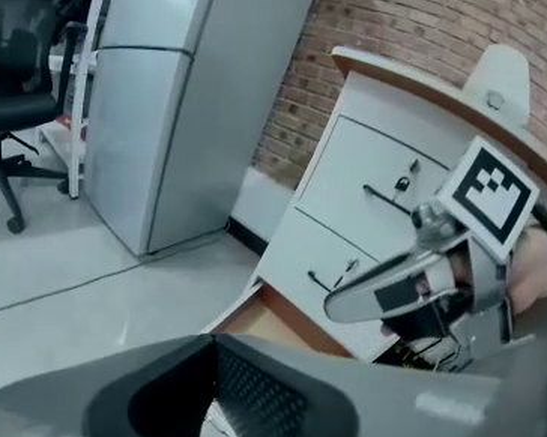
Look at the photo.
spatial distance the spot at pixel (305, 242) to the tall grey cabinet seen at (185, 53): 51 centimetres
sensor-to-spot at pixel (110, 153) distance: 63 centimetres
the tall grey cabinet seen at (185, 53) depth value: 44 centimetres
camera-to-spot at pixel (211, 307) distance: 69 centimetres
the spot at pixel (391, 210) distance from lens: 40 centimetres
distance from the spot at pixel (337, 59) to the spot at pixel (211, 307): 73 centimetres
